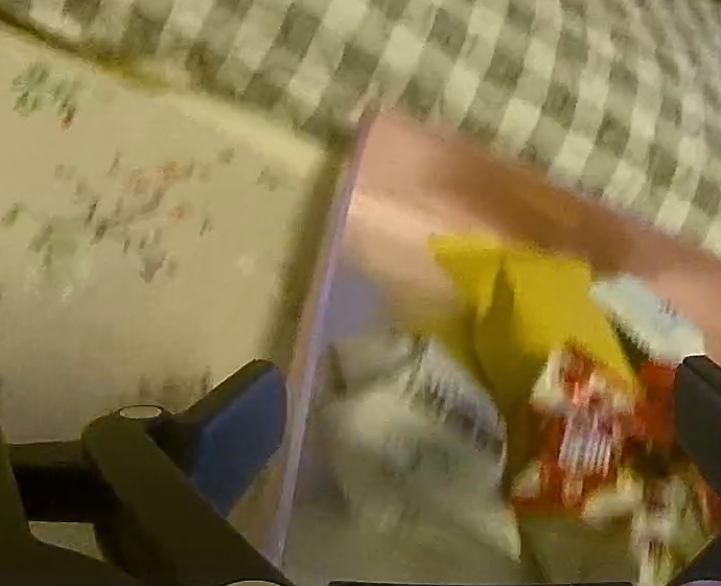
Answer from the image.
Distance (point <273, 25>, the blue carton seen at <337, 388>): Not in the image
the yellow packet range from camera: 273 millimeters
